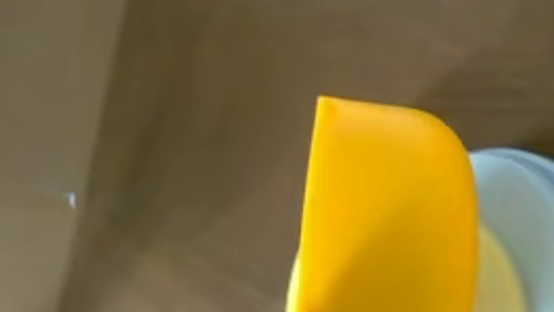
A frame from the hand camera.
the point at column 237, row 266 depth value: 561 millimeters
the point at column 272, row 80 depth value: 566 millimeters
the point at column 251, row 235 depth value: 549 millimeters
